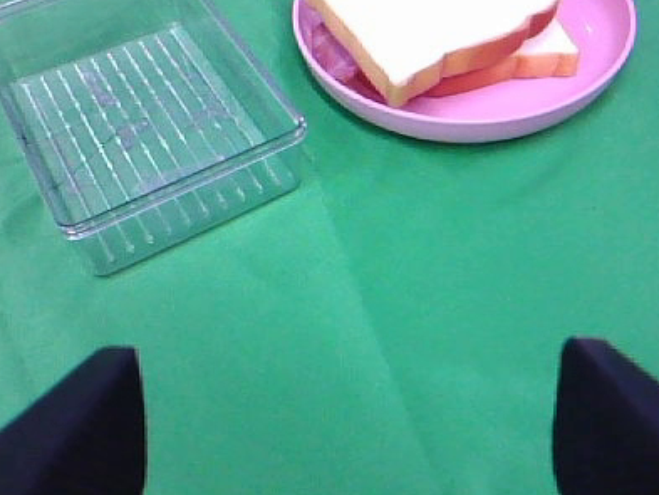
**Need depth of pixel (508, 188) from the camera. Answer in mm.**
456 millimetres.

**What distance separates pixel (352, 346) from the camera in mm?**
403 millimetres.

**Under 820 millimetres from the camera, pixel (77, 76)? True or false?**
True.

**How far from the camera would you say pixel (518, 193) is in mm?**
453 millimetres.

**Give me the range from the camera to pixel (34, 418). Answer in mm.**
97 millimetres.

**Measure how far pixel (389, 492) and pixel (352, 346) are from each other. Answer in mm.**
71 millimetres.

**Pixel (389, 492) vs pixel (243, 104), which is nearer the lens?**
Pixel (389, 492).

